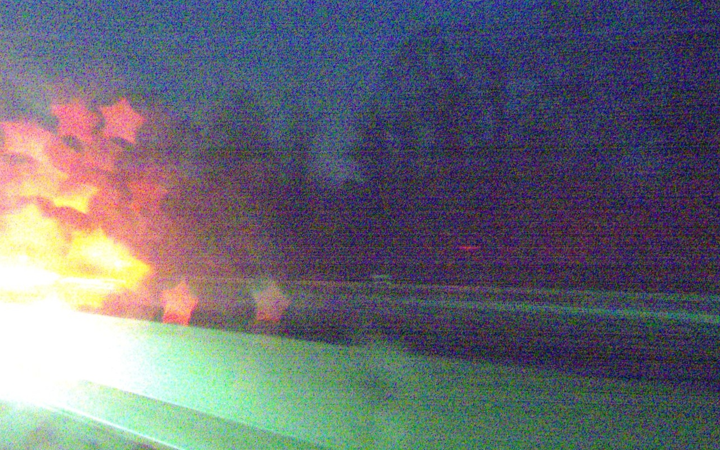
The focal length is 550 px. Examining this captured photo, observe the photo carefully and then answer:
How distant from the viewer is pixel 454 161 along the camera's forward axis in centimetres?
6305

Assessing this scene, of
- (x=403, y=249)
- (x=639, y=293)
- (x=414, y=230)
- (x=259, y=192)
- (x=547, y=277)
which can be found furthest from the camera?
(x=259, y=192)

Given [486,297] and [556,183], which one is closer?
[486,297]

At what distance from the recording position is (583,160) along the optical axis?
51154mm

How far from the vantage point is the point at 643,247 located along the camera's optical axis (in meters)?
36.5

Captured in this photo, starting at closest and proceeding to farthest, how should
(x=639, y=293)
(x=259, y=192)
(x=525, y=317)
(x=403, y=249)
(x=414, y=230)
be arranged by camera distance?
1. (x=525, y=317)
2. (x=639, y=293)
3. (x=414, y=230)
4. (x=403, y=249)
5. (x=259, y=192)

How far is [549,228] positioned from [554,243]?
271cm

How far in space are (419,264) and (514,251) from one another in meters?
6.71

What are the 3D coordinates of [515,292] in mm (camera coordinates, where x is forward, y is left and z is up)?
(32623, -8659, -3759)

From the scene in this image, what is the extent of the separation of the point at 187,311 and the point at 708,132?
114 ft

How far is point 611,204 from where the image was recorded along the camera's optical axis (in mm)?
50387

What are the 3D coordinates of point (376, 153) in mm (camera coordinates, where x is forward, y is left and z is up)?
(62789, -1703, 7759)

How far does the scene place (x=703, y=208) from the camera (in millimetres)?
38217

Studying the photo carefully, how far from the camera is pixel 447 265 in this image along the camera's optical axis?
4120 centimetres

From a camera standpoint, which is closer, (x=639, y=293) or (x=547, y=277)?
(x=639, y=293)

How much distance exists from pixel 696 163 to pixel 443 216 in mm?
15694

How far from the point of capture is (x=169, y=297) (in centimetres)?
2820

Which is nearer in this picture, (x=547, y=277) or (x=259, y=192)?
(x=547, y=277)

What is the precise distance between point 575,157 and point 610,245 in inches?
628

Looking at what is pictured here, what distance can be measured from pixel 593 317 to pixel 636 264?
23.2 feet

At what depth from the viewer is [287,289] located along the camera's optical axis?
41510mm

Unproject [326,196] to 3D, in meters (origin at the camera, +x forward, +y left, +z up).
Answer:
(45.75, 2.87, 2.27)

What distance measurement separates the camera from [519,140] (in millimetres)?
41606
